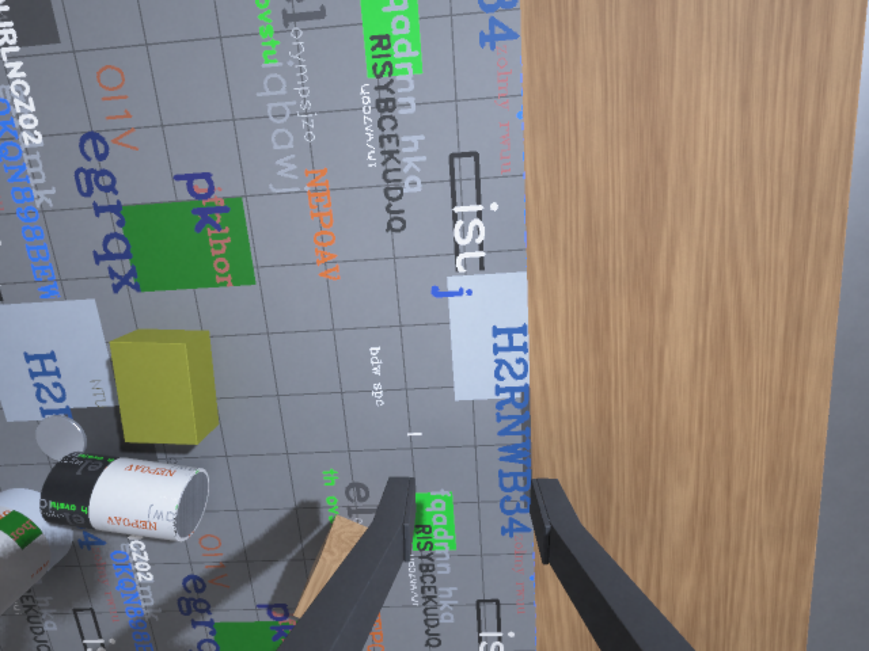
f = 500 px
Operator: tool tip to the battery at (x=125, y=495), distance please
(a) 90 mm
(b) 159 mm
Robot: b
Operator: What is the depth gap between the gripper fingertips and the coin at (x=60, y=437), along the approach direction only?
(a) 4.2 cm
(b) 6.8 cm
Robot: b
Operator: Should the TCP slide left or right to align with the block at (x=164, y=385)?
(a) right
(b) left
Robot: b
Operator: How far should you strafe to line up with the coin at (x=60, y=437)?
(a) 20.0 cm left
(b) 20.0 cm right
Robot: a
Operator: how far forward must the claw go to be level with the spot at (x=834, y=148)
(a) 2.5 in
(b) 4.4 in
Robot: a
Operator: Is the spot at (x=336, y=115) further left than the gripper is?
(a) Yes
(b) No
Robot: a
